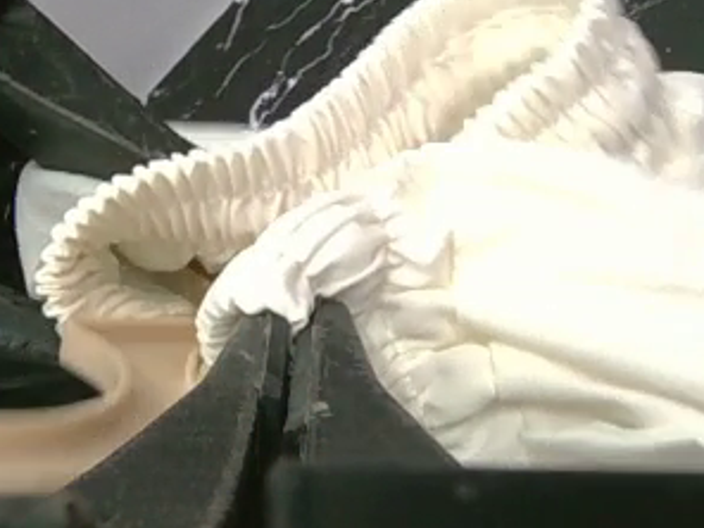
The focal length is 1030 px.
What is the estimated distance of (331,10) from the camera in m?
0.696

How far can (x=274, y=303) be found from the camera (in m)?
0.149

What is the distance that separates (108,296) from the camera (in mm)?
181

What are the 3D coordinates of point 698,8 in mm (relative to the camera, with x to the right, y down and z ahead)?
(184, -136, 540)

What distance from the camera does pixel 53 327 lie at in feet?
0.596

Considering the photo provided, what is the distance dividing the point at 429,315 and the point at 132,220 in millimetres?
52

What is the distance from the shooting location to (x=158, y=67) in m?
0.786

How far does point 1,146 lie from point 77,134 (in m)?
0.029

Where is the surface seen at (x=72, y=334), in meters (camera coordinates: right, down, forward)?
(-0.049, 0.012, 0.180)

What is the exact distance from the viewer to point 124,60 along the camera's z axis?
781mm

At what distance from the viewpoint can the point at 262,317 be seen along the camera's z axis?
13.6cm

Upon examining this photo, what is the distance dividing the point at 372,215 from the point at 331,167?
2.0 centimetres

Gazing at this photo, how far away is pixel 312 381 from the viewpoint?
0.353ft

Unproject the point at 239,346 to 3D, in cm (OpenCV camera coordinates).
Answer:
(-1.3, 0.9, 12.2)

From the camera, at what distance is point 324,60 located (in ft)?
2.235
